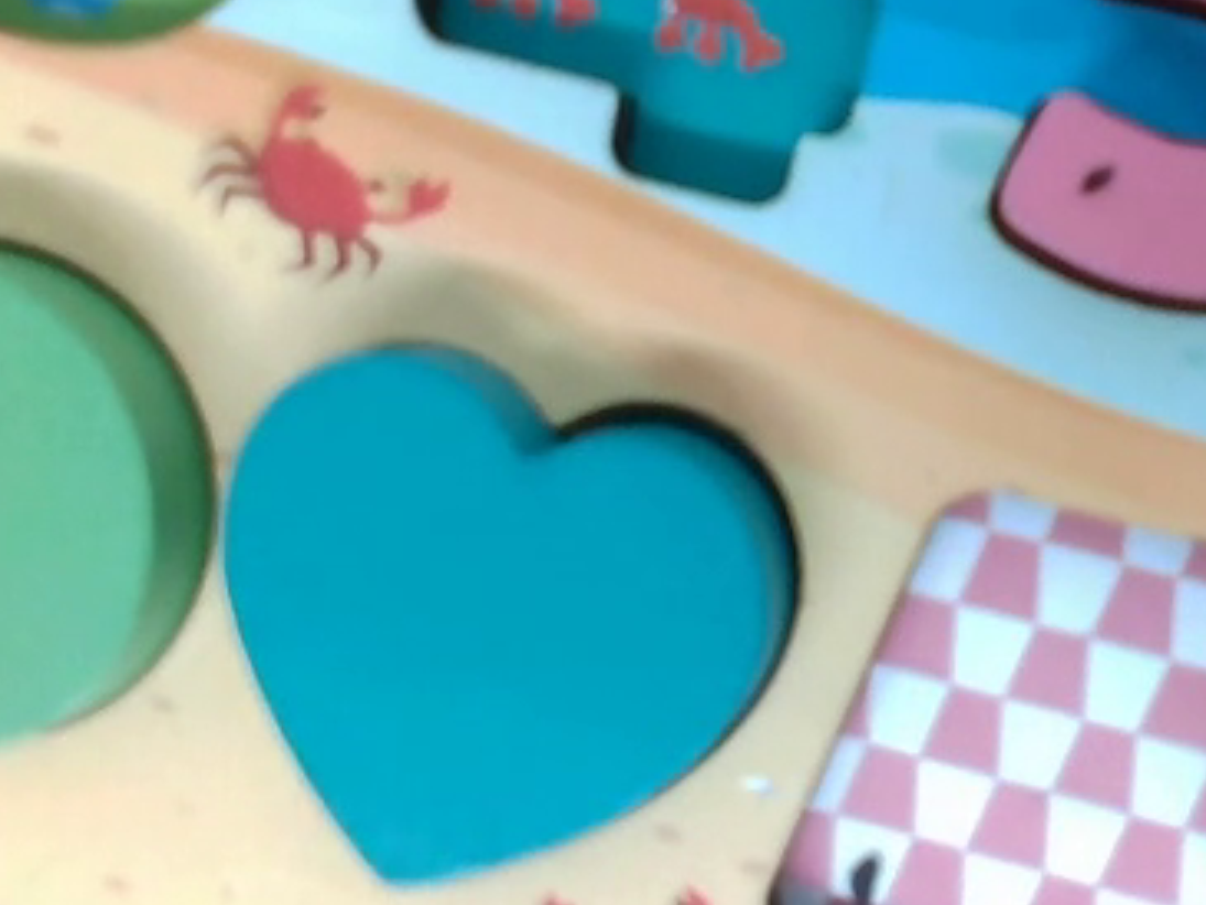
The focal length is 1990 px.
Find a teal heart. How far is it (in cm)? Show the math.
Location: (513, 619)
Endpoints: (263, 685), (759, 465)
Apparent span = √((759 − 263)² + (685 − 465)²) = 543 px
Actual span ≈ 2.3 cm
Distance from the camera = focal length × actual span ÷ apparent span = 1990 × 2.3 ÷ 543 = 8.4 cm
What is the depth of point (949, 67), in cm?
8.6
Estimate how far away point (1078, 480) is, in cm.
8.8
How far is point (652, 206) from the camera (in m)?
0.087
